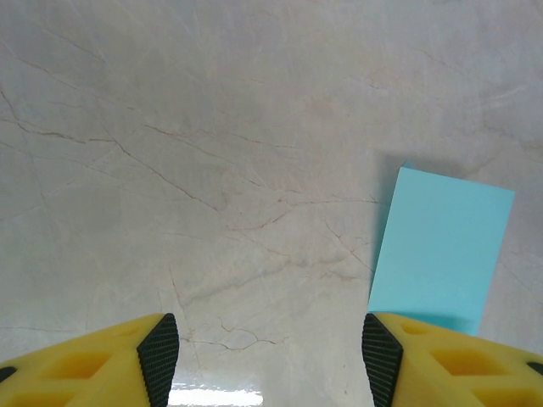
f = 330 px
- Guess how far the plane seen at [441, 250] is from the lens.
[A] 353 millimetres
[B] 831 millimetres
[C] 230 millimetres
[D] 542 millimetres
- C
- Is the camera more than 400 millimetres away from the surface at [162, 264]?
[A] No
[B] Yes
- A
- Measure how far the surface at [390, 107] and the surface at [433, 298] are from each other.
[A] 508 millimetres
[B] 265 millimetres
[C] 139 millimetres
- C
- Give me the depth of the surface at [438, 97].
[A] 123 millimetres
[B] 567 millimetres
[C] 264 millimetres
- C
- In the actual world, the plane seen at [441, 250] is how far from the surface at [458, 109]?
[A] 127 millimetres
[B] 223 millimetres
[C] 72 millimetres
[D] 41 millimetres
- A
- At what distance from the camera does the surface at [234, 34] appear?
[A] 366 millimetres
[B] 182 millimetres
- B
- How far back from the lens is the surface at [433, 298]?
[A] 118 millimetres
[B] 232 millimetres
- B
